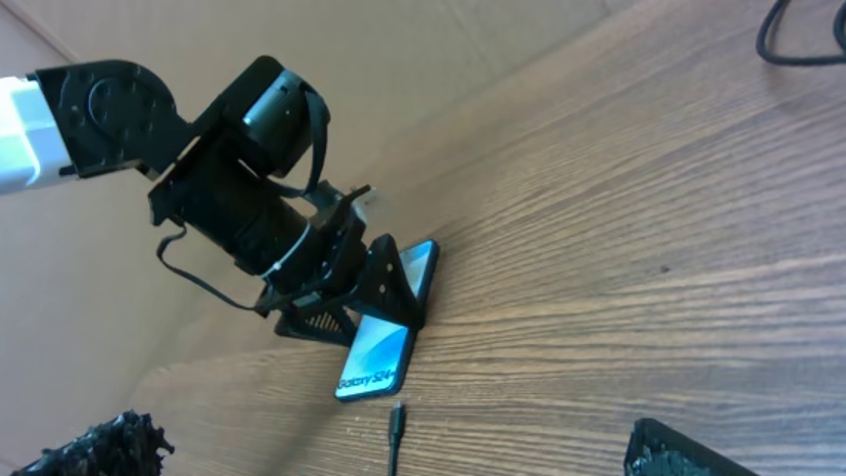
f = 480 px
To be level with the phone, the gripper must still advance 26.1 centimetres.
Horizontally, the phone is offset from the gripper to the left.
